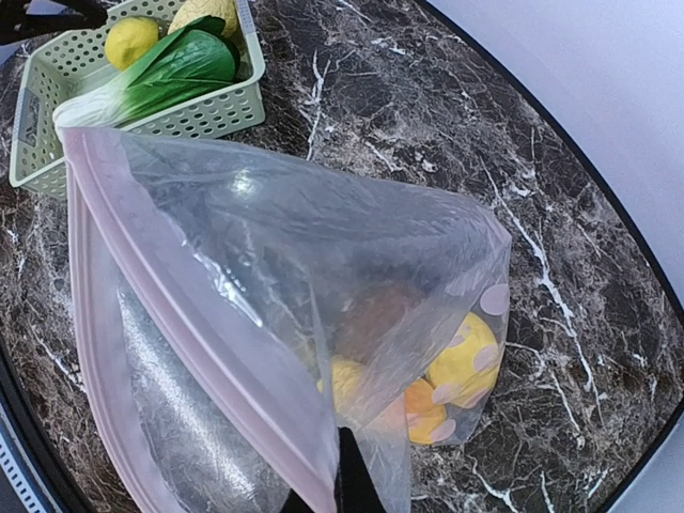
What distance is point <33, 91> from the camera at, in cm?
approx. 32 centimetres

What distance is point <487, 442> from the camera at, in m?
approx. 0.31 metres

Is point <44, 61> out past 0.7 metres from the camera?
no

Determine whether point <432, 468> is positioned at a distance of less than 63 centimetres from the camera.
yes

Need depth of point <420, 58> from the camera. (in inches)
approx. 15 inches

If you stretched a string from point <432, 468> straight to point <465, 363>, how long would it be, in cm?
approx. 18 centimetres

